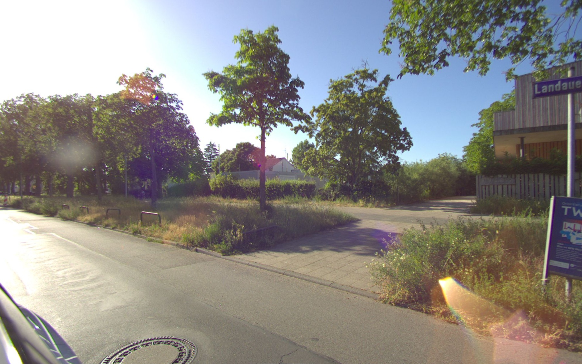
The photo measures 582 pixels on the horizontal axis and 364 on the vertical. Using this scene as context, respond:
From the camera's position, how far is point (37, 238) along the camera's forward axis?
32.5ft

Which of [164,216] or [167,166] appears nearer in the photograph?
[164,216]

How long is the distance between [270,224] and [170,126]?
9728 millimetres

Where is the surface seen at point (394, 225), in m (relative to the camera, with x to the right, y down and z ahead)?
(3.50, 1.41, 9.83)

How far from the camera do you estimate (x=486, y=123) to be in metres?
45.2

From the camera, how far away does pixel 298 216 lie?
31.9ft

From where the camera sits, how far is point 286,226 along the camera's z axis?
8.74 m

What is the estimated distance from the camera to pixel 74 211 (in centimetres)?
1650

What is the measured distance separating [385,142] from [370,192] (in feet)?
10.5

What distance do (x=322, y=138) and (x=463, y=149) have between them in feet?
138

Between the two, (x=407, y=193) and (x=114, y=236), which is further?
(x=407, y=193)

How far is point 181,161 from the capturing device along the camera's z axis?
39285 mm

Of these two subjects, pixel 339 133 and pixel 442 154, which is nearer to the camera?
pixel 339 133

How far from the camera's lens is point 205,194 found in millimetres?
28006

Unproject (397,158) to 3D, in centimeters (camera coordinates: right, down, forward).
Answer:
(606, -118, 1645)

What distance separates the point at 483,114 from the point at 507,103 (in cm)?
315

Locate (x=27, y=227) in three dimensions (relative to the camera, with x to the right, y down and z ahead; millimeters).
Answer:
(-11715, 2026, 13673)

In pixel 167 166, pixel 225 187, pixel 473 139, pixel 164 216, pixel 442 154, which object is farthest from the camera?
pixel 473 139

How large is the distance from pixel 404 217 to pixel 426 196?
1045cm

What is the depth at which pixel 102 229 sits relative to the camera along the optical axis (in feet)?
39.7

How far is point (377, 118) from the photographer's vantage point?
17.2 metres

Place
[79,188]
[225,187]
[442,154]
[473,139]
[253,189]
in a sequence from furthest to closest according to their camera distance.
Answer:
[79,188] → [473,139] → [442,154] → [225,187] → [253,189]

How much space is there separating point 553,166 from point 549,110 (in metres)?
7.43
